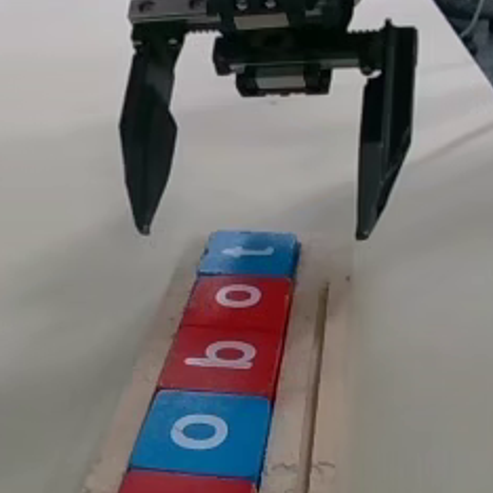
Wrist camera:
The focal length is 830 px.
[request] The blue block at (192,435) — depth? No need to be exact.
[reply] 19 centimetres
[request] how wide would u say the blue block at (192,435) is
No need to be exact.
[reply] 3 centimetres
